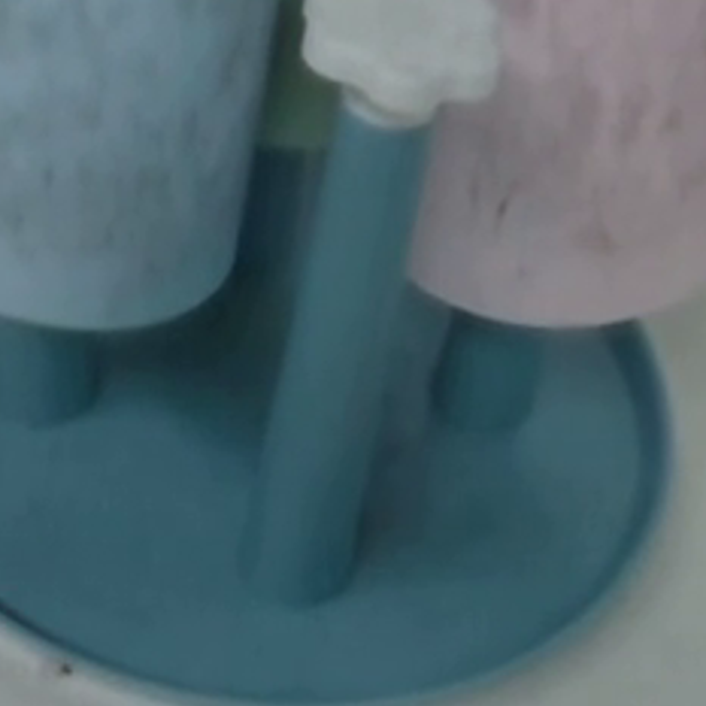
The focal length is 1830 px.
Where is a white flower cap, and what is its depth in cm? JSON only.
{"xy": [401, 31], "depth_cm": 28.3}
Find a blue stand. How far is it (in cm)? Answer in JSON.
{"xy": [134, 571], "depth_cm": 38.3}
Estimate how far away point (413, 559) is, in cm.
40.0
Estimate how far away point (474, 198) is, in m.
0.35
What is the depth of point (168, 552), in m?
0.39
